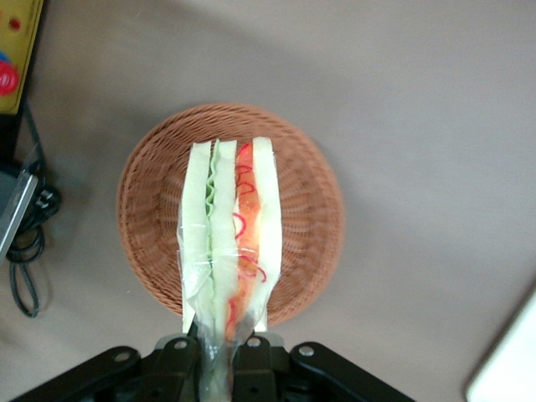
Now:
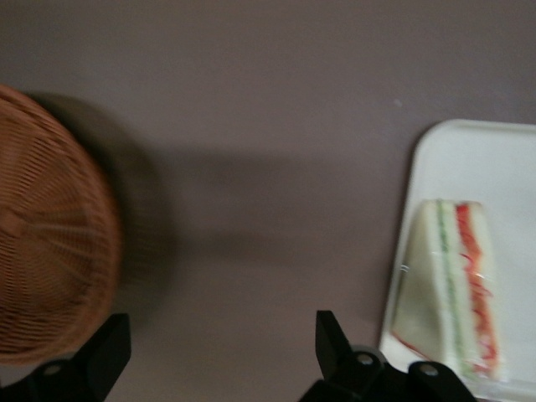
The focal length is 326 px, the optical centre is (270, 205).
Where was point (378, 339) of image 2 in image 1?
[471, 379]
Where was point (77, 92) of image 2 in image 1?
[324, 138]
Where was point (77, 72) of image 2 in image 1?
[331, 124]
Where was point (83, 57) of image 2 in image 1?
[341, 115]
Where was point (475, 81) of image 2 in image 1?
out of view
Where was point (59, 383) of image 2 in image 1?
on the gripper
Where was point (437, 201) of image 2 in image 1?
out of view
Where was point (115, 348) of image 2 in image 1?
on the gripper
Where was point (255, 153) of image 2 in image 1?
[440, 227]
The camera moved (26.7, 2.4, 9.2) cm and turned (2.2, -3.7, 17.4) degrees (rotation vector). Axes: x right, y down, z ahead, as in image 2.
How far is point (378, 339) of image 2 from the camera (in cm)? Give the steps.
Match in image 1: (471, 379)
Lens distortion: small
With the camera's turn undone = (471, 379) rotated by (-2.2, 3.7, -17.4) degrees = (554, 328)
Disparity in x = 554 - 378 = 176 px
Pixels from centre = 554 - 270 = 284 px
Depth = (focal length * move right - pixels from centre * move ahead) / disparity = (326 * 26.7 - 284 * 9.2) / 176 = (8704.2 - 2612.8) / 176 = 6091.4 / 176 = 34.6 cm
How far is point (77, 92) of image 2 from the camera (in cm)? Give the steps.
Match in image 1: (324, 138)
Lens distortion: small
With the camera's turn undone = (324, 138) rotated by (-2.2, 3.7, -17.4) degrees = (324, 134)
Disparity in x = 324 - 77 = 247 px
Pixels from centre = 324 - 270 = 54 px
Depth = (focal length * move right - pixels from centre * move ahead) / disparity = (326 * 26.7 - 54 * 9.2) / 247 = (8704.2 - 496.8) / 247 = 8207.4 / 247 = 33.2 cm
